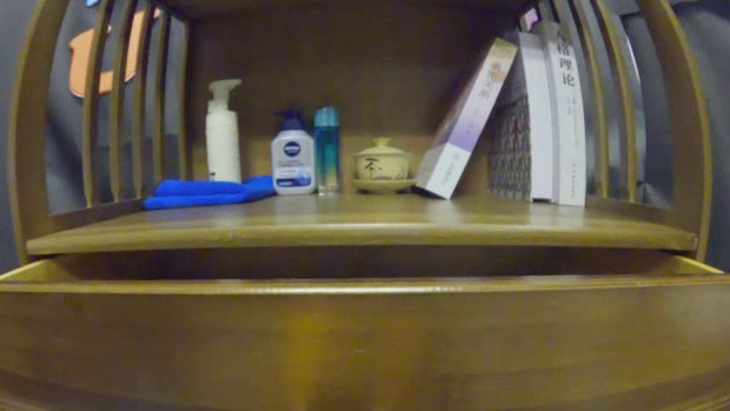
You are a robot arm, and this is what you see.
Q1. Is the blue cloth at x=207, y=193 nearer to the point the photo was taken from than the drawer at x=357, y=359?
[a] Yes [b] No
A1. [b]

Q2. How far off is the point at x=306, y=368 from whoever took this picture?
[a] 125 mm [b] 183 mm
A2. [a]

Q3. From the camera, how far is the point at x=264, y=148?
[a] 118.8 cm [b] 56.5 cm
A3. [b]

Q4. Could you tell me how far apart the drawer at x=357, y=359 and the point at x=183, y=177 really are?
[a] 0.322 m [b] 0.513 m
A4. [b]

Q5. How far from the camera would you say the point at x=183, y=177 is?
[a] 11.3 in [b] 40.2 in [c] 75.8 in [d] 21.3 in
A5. [d]

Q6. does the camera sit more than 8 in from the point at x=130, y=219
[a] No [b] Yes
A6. [b]

